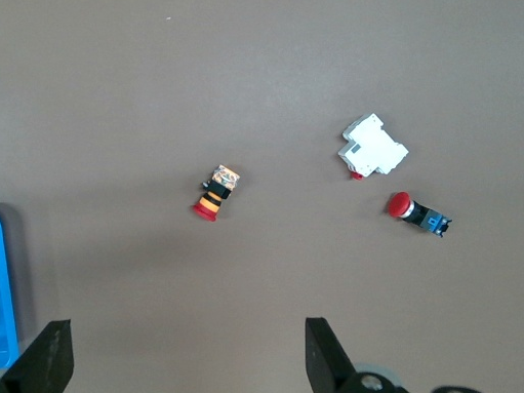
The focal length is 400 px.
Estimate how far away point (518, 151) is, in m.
0.564
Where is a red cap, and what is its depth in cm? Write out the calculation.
Position in the image: (400, 202)
Endpoints: (389, 213), (408, 194)
Size in the image = √((408 − 389)² + (213 − 194)²) = 27 px
Real size ≈ 3.6 cm
Distance = focal length × real size ÷ size in the image = 400 × 3.6 ÷ 27 = 53.3 cm
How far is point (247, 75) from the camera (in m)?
0.561
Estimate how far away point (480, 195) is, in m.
0.573
